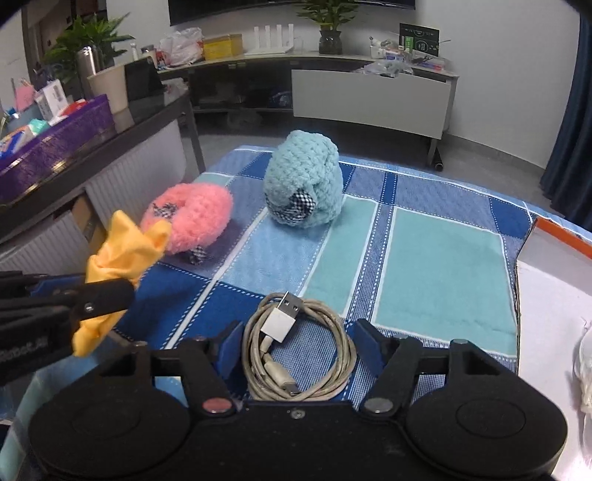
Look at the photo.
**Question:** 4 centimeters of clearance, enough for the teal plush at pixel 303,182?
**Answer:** No.

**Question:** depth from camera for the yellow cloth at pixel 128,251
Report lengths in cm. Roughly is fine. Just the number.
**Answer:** 13

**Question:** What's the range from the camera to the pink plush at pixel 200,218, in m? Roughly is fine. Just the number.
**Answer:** 0.19

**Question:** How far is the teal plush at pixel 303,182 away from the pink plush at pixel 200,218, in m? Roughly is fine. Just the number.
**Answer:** 0.08

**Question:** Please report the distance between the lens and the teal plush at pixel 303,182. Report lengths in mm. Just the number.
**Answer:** 189

